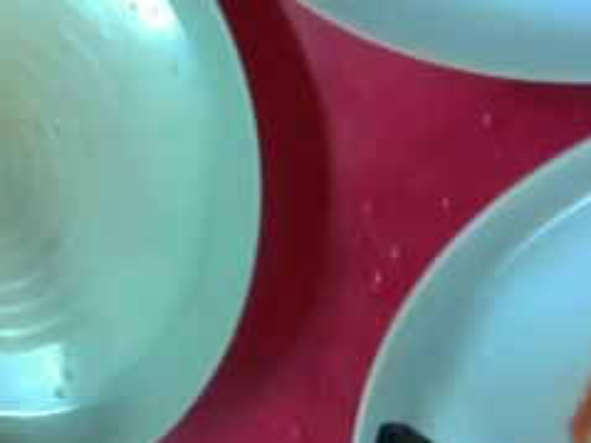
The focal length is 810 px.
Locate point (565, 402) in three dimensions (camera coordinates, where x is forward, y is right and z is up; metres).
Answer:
(0.197, 0.056, -0.039)

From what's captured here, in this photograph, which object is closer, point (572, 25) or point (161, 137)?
point (572, 25)

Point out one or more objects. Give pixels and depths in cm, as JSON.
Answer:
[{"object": "tray", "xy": [297, 221], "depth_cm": 20.5}]

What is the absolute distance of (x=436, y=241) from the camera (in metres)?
0.20

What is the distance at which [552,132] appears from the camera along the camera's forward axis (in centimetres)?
18.9

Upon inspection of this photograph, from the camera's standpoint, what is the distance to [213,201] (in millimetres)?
206

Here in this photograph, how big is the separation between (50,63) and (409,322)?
11.3 centimetres

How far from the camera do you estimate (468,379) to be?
20.0 cm

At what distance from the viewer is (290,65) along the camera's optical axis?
0.651 feet

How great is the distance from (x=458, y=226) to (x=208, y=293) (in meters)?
0.06

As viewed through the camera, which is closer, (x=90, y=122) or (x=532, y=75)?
(x=532, y=75)

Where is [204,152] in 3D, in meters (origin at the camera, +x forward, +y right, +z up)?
(0.204, -0.023, 0.017)

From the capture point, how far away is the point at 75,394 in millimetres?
228

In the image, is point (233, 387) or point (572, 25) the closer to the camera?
point (572, 25)

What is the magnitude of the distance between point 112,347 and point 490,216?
106mm

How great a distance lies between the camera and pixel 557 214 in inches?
7.19

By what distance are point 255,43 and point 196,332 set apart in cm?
7.4

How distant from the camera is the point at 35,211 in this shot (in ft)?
0.72
